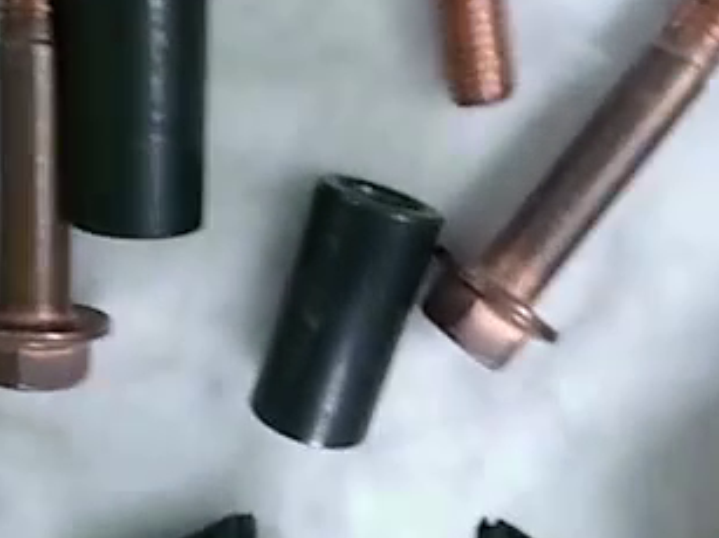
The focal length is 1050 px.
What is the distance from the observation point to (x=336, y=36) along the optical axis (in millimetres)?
141

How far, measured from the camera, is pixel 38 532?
0.520 feet

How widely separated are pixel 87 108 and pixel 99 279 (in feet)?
0.095

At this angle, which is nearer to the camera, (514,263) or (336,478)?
(514,263)

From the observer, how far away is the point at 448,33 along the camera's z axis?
137 millimetres

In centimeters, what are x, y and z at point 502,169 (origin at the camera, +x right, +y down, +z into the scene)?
(1.9, -1.3, 14.6)

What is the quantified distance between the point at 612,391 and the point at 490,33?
55mm

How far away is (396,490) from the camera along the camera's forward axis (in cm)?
15.8

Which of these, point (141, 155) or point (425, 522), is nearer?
point (141, 155)

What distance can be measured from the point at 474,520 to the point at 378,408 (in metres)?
0.024

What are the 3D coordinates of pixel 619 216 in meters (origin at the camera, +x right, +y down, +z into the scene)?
(0.036, -0.007, 0.148)

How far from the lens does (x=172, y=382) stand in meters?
0.153

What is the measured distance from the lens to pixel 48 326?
0.139m

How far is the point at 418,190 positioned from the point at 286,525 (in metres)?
0.055

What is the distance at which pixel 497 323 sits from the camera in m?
0.138

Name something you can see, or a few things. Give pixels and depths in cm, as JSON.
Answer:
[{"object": "bolt", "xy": [640, 99], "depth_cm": 13.5}]

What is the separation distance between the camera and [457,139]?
0.475 feet
